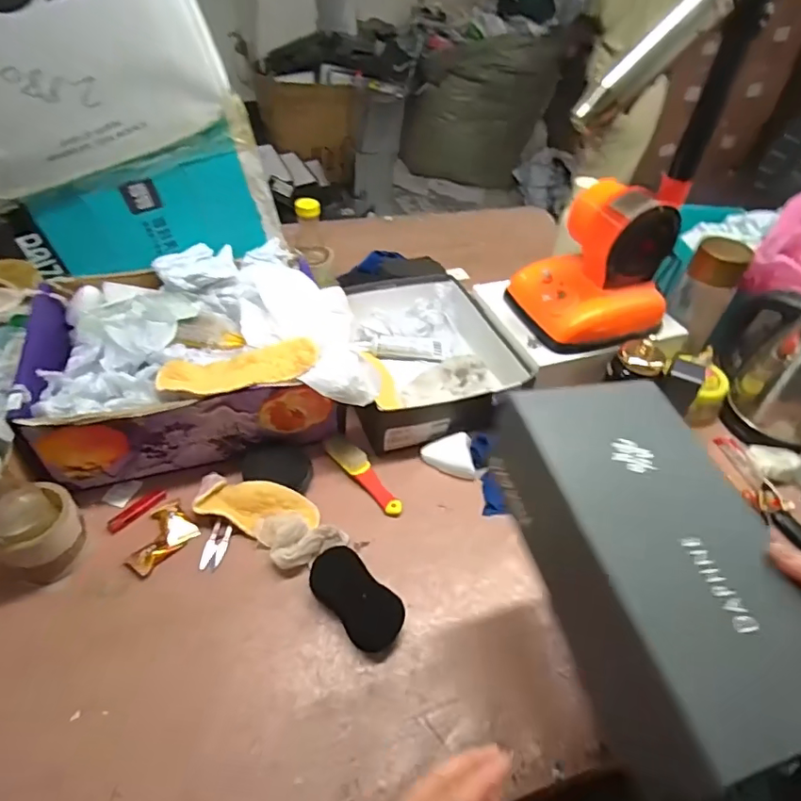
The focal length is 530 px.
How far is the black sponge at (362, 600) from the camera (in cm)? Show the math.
Edges: (315, 558), (395, 641)
Physical size ≈ 13.6 cm
Size in the image = √((395 - 315)² + (641 - 558)²) = 115 px
Distance from the camera = focal length × physical size / size in the image = 530 × 13.6 / 115 = 62.7 cm
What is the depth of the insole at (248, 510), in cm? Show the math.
Edges: (192, 501), (321, 519)
Physical size ≈ 17.1 cm
Size in the image = √((321 - 192)² + (519 - 501)²) = 130 px
Distance from the camera = focal length × physical size / size in the image = 530 × 17.1 / 130 = 69.7 cm
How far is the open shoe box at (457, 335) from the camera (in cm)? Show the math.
Edges: (345, 290), (534, 380)
Physical size ≈ 35.4 cm
Size in the image = √((534 - 345)² + (380 - 290)²) = 209 px
Distance from the camera = focal length × physical size / size in the image = 530 × 35.4 / 209 = 89.8 cm
